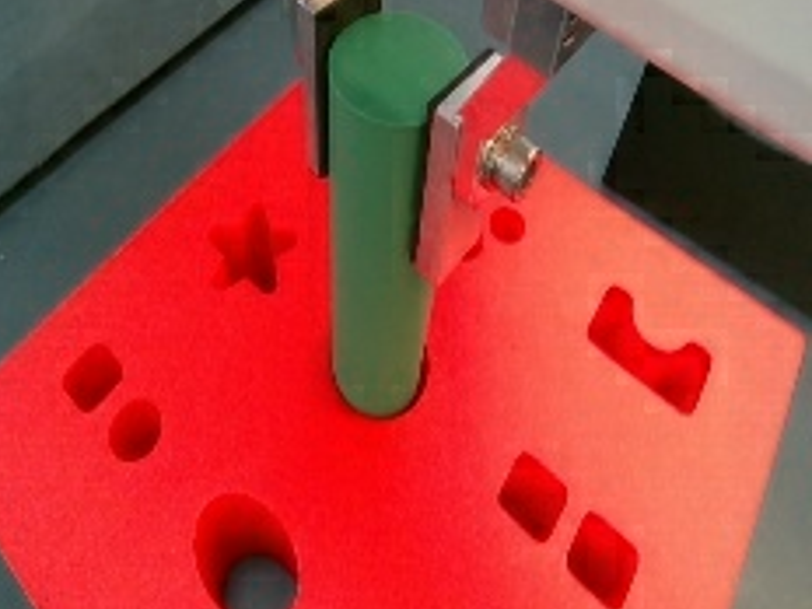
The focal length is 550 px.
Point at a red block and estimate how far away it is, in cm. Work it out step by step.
Pixel: (547, 547)
Edge pixels: (9, 360), (735, 569)
Size in pixels = √((735 - 9)² + (569 - 360)²) = 755 px
Physical size ≈ 25.0 cm
Distance = focal length · physical size / size in pixels = 550 · 25.0 / 755 = 18.2 cm
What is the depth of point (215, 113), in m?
0.334
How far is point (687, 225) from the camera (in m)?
0.288
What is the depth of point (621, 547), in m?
0.173
